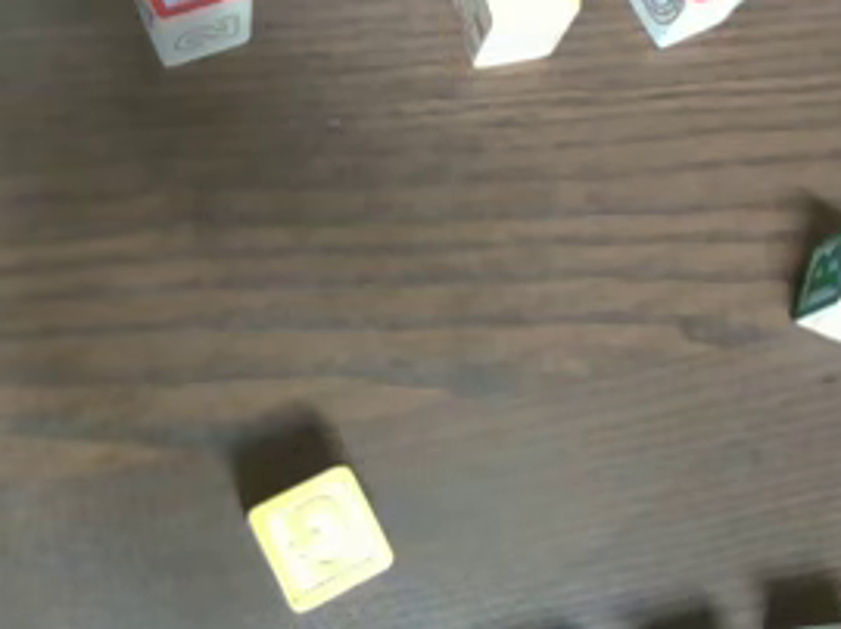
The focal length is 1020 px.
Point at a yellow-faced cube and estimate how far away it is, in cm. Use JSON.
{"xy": [322, 543], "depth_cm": 26.9}
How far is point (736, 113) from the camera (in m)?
0.352
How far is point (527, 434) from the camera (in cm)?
31.7
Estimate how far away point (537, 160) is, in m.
0.336
